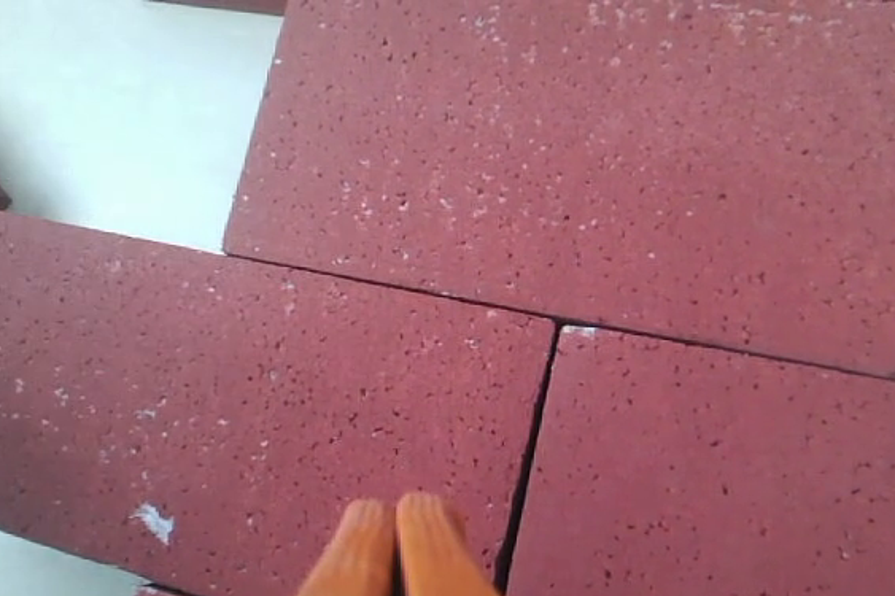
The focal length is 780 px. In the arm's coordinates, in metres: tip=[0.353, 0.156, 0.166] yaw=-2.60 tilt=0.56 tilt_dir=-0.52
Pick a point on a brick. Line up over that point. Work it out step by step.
Brick: at (714, 555)
Spot straight below the gripper: (517, 500)
Gap right in the picture ~ 0.058 m
Gap up in the picture ~ -0.015 m
Picture right, in the arm's axes = (cos(yaw), sin(yaw)) = (cos(-2.60), sin(-2.60)) = (-0.857, -0.516)
Picture up, in the arm's axes = (-sin(yaw), cos(yaw)) = (0.516, -0.857)
Move = gap right * picture right + gap up * picture up = 0.058 * (-0.857, -0.516) + (-0.015) * (0.516, -0.857) = (-0.057, -0.017) m
New position = tip + move = (0.353, 0.156) + (-0.057, -0.017) = (0.296, 0.139) m
Length of the move = sqrt((-0.057)**2 + (-0.017)**2) = 0.059 m
Lined up to begin with (within 0.02 m)? 0.059 >= 0.02, so no
